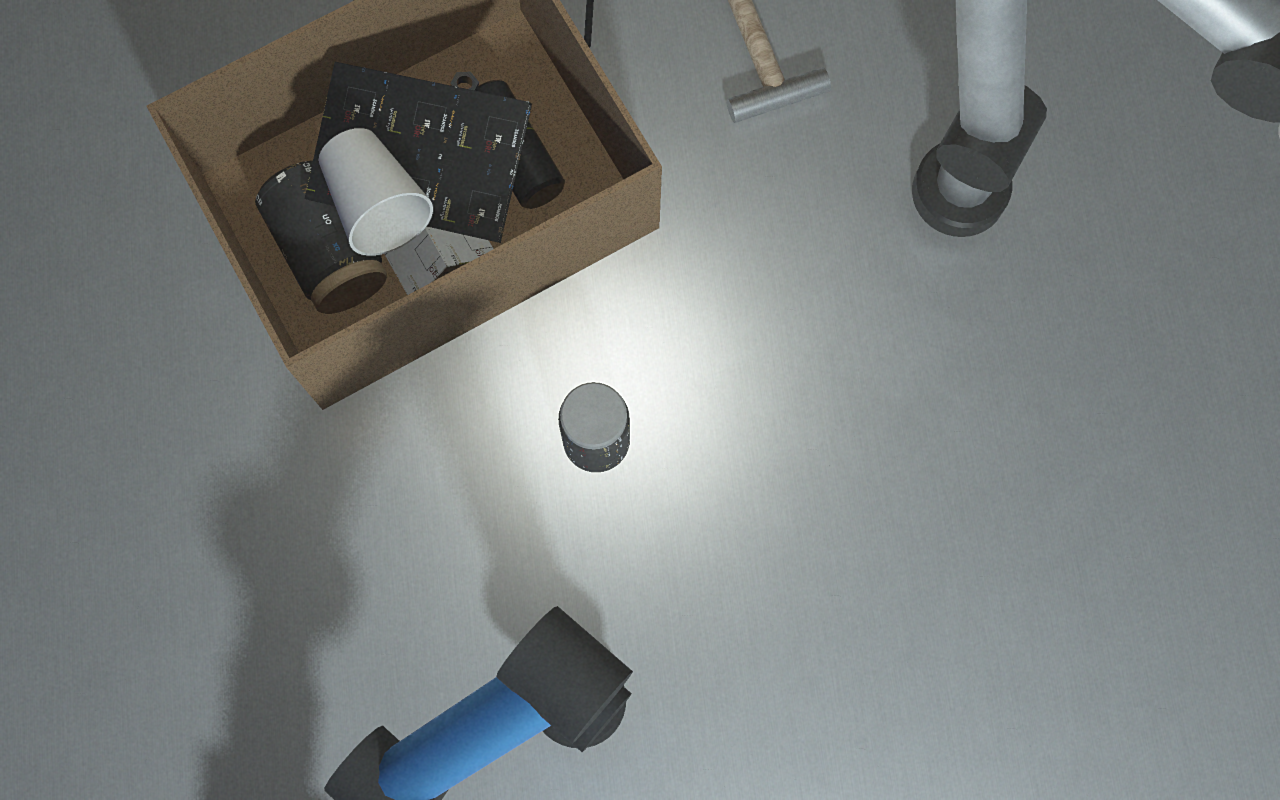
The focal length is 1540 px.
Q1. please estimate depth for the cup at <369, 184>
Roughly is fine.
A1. around 1.4 m

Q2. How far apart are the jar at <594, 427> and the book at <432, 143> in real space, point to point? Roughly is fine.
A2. around 0.3 m

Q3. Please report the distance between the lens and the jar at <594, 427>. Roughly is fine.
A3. around 1.5 m

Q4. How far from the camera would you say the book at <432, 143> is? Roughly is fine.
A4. around 1.5 m

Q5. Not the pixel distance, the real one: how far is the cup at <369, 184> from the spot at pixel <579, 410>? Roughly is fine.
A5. around 0.3 m

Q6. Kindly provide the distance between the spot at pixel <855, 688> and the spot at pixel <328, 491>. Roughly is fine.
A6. around 0.6 m

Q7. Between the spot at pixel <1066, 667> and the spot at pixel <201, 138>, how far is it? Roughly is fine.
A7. around 1.0 m

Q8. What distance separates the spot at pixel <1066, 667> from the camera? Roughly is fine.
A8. around 1.5 m

